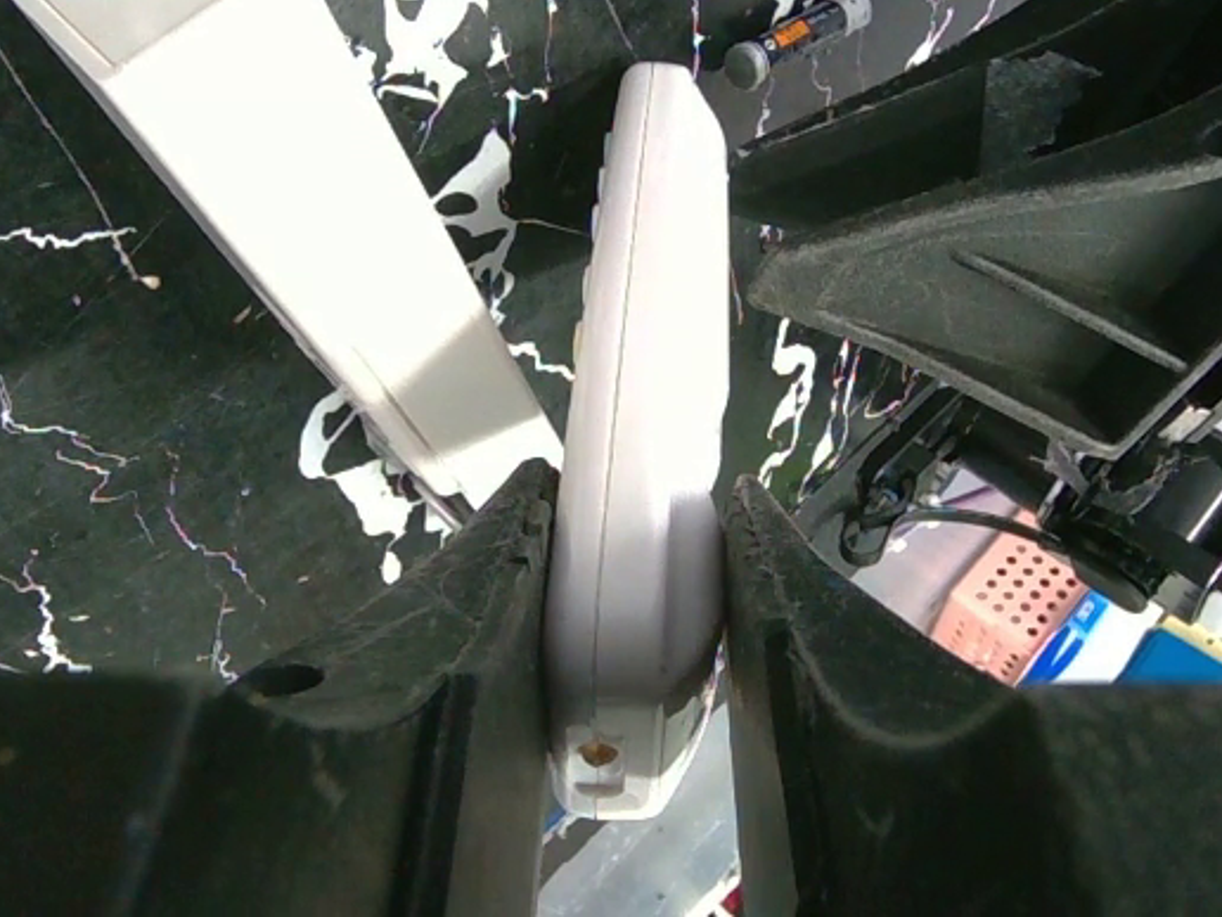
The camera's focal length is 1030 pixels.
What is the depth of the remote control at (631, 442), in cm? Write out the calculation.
Real size ≈ 2.1 cm
Edges: (565, 441), (722, 444)
Apparent size = √((722 − 565)² + (444 − 441)²) = 157 px
Depth = focal length × real size / apparent size = 1030 × 2.1 / 157 = 13.8 cm
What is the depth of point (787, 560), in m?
0.104
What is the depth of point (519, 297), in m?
0.215
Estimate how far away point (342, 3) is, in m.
0.148
